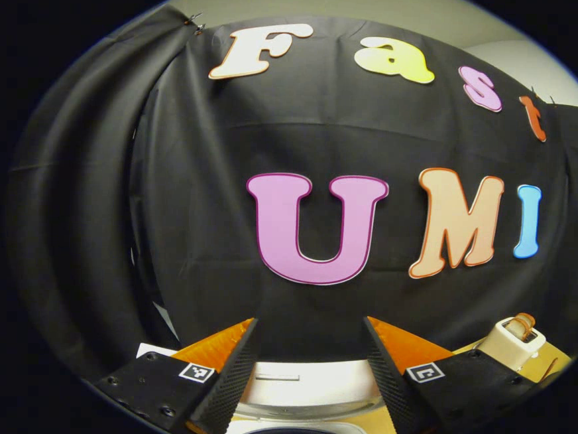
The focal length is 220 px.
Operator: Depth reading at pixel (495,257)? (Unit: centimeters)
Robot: 39
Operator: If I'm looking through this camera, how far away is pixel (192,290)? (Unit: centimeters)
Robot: 45
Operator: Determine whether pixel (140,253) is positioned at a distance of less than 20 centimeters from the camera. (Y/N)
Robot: N
